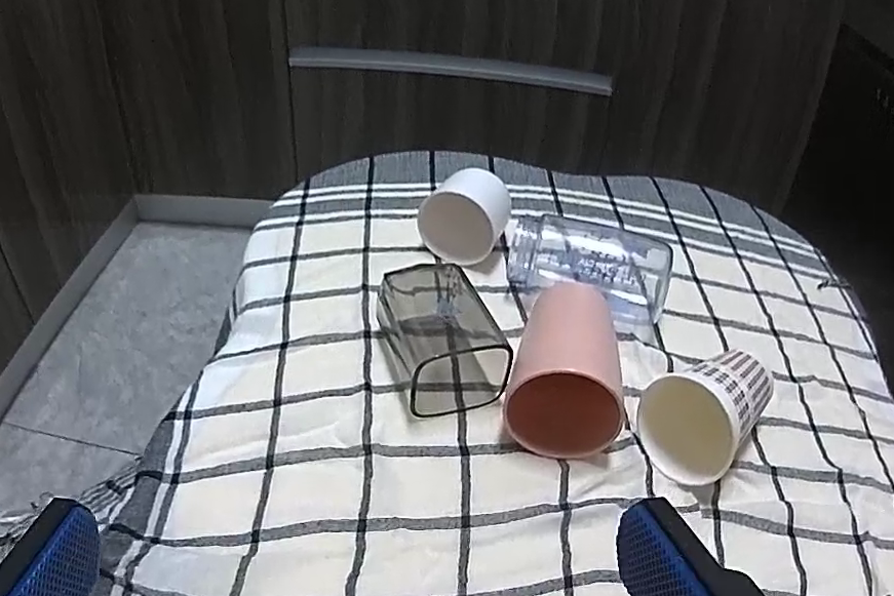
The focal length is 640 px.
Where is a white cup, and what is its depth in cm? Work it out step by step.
Pixel: (465, 214)
Endpoints: (431, 195), (499, 235)
Span in pixels = √((499 - 431)² + (235 - 195)²) = 79 px
Real span ≈ 6.4 cm
Distance = focal length × real span / span in pixels = 640 × 6.4 / 79 = 51.8 cm
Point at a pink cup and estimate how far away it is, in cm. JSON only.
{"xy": [561, 408], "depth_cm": 37.4}
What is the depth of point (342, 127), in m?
1.18
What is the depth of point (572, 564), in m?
0.33
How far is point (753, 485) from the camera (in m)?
0.36
